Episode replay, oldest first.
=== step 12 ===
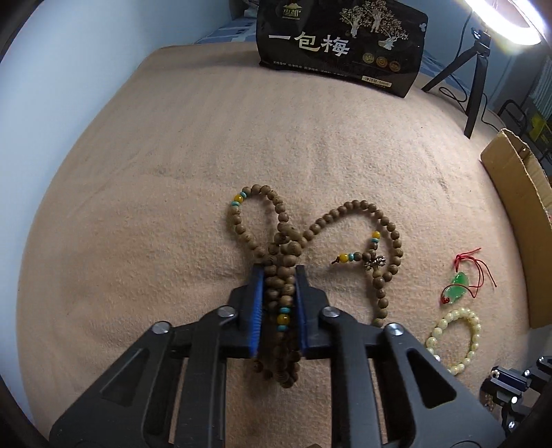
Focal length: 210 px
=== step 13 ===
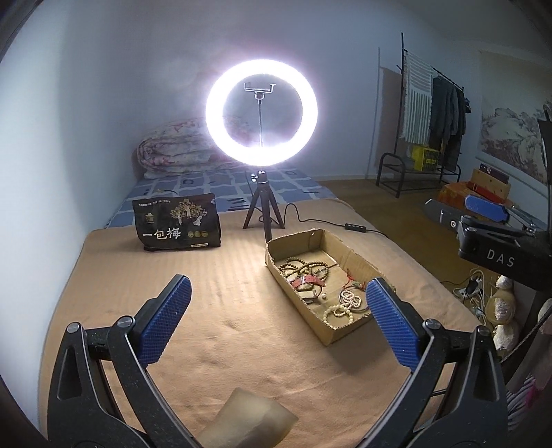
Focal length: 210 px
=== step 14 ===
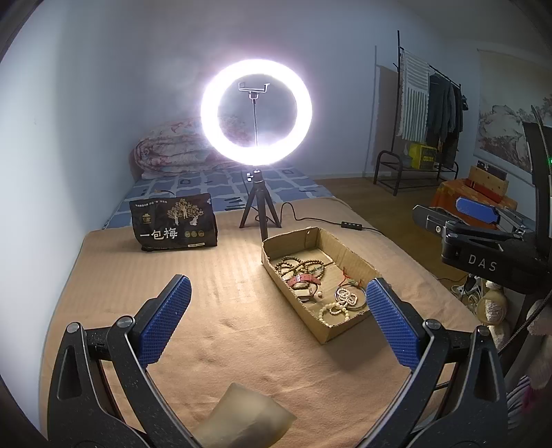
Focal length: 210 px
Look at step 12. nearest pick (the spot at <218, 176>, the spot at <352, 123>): spot at <218, 176>
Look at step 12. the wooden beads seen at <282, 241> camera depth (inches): 5
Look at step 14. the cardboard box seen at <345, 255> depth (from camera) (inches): 18
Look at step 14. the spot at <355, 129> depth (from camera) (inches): 77
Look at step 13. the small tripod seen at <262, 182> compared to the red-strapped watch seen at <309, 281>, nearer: red-strapped watch
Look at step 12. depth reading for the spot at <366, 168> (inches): 6
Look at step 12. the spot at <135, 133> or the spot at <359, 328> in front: spot at <359, 328>
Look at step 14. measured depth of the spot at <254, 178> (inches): 21
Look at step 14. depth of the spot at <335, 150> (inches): 79
